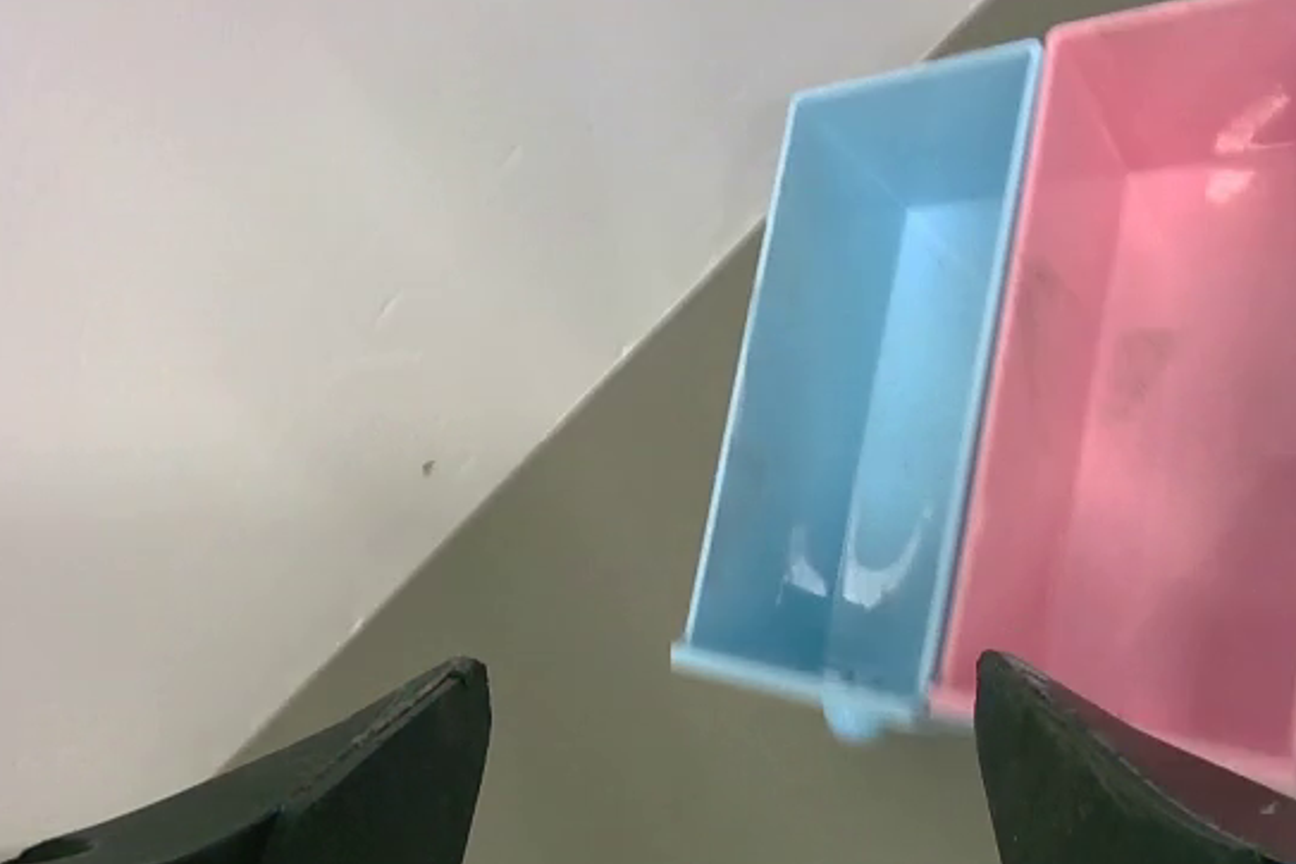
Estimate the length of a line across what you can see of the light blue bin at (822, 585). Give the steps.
Physical size ≈ 17.7 cm
Edge pixels: (795, 696), (932, 63)
Size in the image = √((932 − 795)² + (696 − 63)²) = 648 px
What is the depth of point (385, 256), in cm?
30.5
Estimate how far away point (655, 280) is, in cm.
36.6
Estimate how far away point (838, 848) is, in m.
0.300
